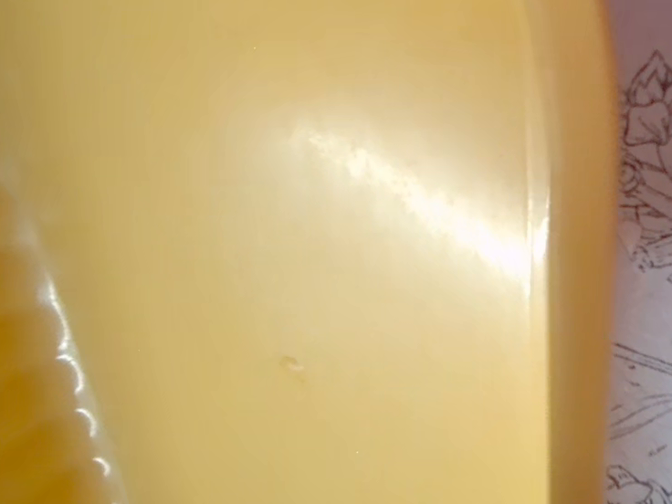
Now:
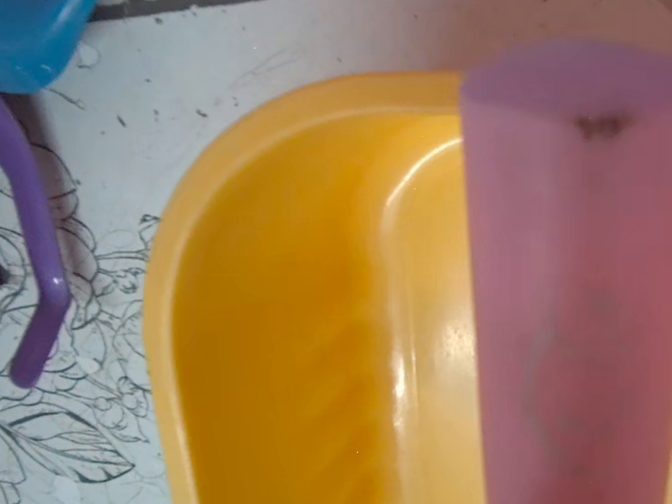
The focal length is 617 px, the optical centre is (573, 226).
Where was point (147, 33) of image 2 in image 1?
out of view
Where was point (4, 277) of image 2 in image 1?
out of view
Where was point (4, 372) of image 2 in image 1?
out of view
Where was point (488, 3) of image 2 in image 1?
out of view
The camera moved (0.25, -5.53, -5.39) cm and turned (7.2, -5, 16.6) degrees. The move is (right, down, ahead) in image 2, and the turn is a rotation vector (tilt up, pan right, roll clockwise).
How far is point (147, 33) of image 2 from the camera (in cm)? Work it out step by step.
Match in image 1: out of view, so can't triangulate
Depth by eye ≈ 16.2 cm
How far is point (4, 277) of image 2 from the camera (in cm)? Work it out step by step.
Match in image 1: out of view, so can't triangulate
Depth by eye ≈ 19.1 cm
